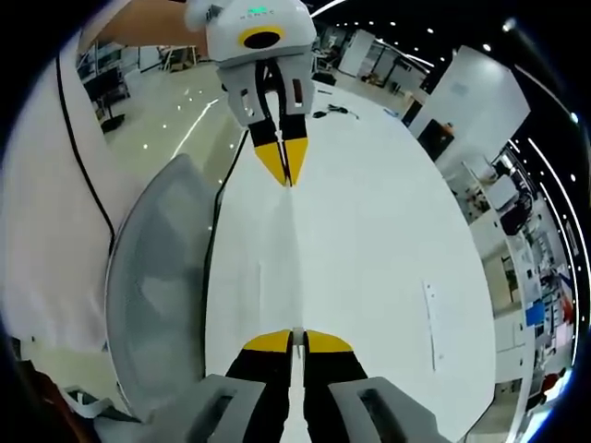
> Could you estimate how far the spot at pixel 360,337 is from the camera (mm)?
About 370 mm.
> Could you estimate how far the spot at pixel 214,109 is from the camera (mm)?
About 2120 mm.
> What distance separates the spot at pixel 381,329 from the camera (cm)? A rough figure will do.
About 39 cm.
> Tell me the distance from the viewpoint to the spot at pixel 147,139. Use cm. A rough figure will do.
About 156 cm.
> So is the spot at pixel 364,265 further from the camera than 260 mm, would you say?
Yes.
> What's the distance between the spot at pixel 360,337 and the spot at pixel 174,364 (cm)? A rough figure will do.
About 37 cm.
